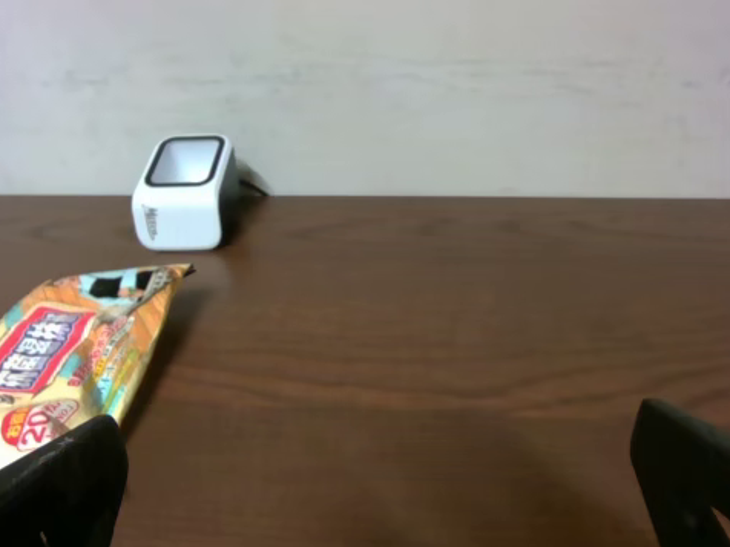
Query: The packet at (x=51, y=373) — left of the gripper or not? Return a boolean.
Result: True
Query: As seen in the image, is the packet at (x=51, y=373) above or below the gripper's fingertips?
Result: The packet at (x=51, y=373) appears above the gripper's fingertips in the image.
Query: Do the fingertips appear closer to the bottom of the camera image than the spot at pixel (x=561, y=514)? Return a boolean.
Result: False.
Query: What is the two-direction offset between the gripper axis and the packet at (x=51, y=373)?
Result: Go 7.6 in left and 4.3 in down.
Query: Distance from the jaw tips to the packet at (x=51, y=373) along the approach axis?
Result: That'd be 6.9 in.
